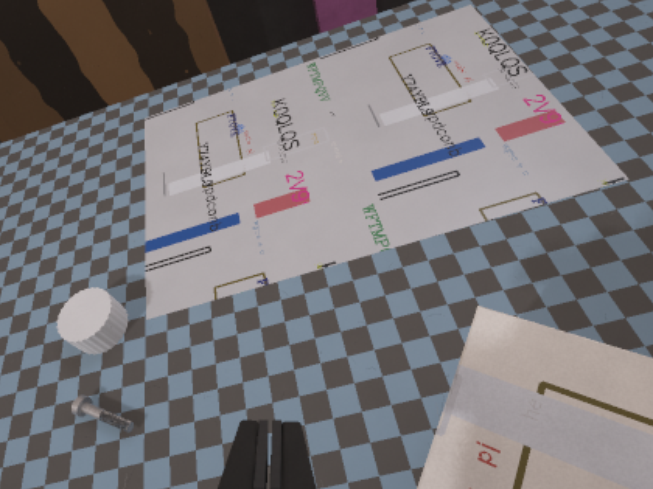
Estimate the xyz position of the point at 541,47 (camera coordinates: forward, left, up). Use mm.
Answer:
(360, -155, 144)

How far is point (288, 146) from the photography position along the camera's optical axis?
34.8cm

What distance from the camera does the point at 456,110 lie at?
33.9cm

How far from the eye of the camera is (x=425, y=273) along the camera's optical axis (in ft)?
0.888

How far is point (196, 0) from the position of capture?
3.866 feet

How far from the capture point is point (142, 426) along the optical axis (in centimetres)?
24.4

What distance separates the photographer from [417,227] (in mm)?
289

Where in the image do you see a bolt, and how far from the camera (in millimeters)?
(100,413), 242 millimeters

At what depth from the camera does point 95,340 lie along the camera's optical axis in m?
0.262

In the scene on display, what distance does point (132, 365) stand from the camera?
0.871ft

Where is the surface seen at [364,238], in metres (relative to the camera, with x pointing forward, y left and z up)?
(0.291, -0.023, 0.004)

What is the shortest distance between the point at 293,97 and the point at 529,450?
0.314 meters

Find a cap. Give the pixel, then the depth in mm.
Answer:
(92, 320), 264 mm
